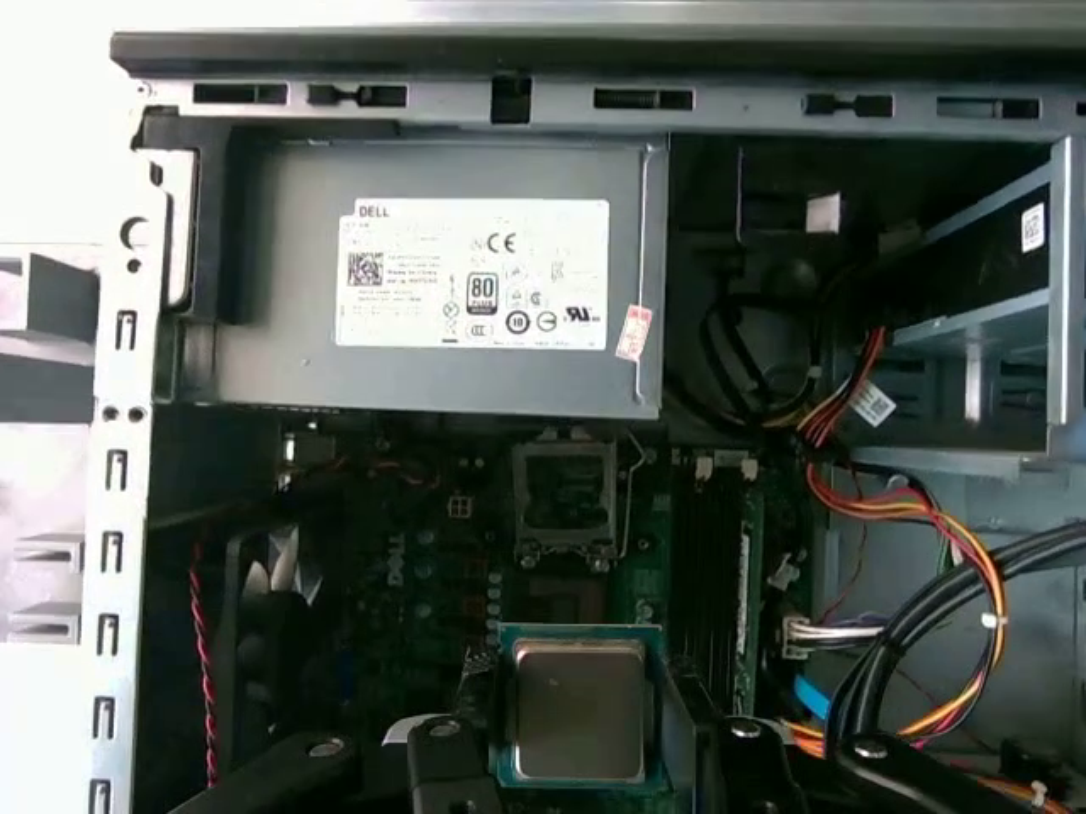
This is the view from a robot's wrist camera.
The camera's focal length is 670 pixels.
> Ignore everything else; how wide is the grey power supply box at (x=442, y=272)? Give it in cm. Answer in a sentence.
The grey power supply box at (x=442, y=272) is roughly 7.8 centimetres across.
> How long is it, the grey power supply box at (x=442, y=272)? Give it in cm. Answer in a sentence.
Measured along its longest side, the grey power supply box at (x=442, y=272) is about 12.2 centimetres.
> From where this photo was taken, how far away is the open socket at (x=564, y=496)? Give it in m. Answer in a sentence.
Relative to the camera, the open socket at (x=564, y=496) sits at a depth of 0.332 metres.
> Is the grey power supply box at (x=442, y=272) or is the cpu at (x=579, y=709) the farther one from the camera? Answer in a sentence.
In this photo, of the grey power supply box at (x=442, y=272) and the cpu at (x=579, y=709), the more distant one is the grey power supply box.
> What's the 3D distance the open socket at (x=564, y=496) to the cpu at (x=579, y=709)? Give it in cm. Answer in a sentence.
distance from the open socket at (x=564, y=496) to the cpu at (x=579, y=709) is roughly 18.3 centimetres
